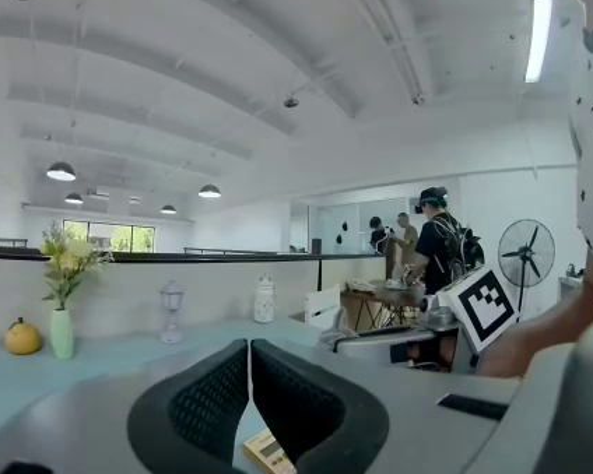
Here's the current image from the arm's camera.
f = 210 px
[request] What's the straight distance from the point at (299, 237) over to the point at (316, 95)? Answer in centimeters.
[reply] about 307.5 centimeters
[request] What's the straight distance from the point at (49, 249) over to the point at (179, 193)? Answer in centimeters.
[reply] about 574.5 centimeters
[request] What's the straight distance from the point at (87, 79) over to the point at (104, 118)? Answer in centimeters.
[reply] about 92.6 centimeters
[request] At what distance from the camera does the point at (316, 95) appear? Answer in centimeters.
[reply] about 325.8 centimeters
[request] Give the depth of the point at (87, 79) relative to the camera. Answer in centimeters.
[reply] about 174.3 centimeters
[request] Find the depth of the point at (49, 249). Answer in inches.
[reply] about 10.7 inches
